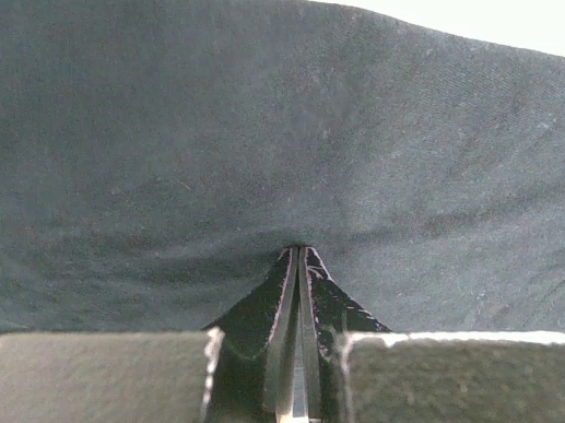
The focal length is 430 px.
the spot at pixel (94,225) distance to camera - 0.125 m.
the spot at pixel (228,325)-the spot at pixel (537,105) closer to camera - The spot at pixel (228,325).
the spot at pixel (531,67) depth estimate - 0.115 m.
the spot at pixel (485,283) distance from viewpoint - 0.178 m.
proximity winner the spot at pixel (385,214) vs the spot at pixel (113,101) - The spot at pixel (113,101).
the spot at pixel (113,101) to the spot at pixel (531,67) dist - 0.112 m.
